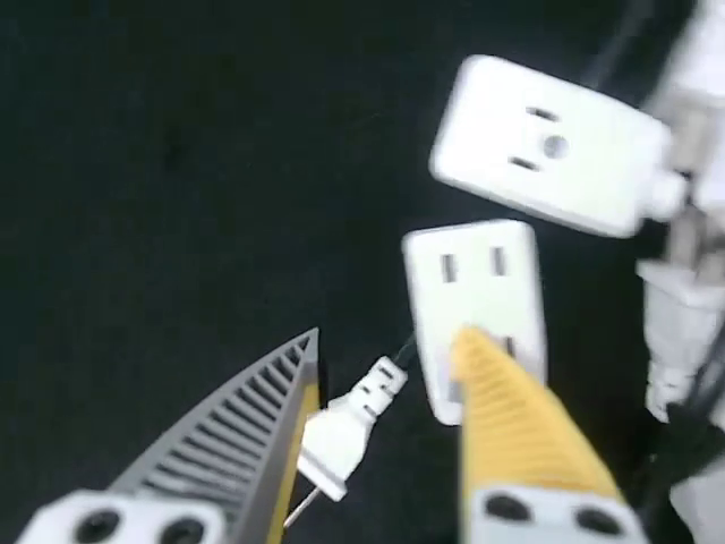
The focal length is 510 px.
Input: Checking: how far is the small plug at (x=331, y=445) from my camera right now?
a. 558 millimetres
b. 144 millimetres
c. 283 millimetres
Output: b
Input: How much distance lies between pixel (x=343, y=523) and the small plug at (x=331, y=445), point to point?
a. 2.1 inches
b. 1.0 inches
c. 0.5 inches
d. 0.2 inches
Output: b
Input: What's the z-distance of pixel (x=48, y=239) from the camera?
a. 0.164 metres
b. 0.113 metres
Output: a
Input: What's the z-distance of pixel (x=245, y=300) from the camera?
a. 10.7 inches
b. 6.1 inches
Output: b
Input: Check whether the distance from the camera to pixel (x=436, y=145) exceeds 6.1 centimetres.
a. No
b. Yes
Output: b
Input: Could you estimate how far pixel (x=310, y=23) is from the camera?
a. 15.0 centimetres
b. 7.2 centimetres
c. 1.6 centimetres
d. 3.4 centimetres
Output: a
